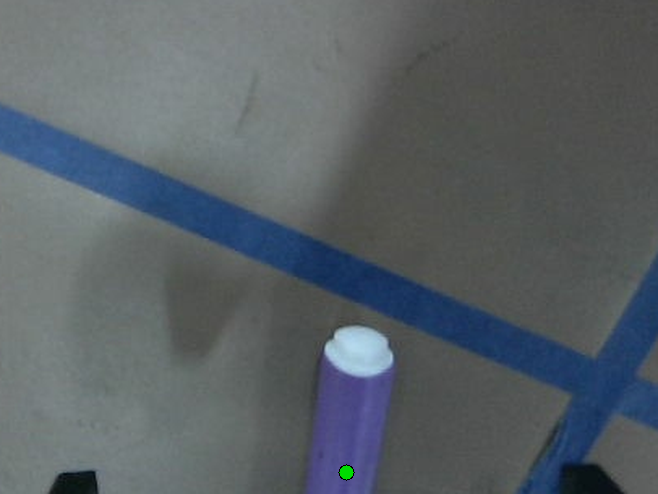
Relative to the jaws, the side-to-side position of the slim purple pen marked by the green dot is 6mm to the right.
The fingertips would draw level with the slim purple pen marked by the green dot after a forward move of 12mm.
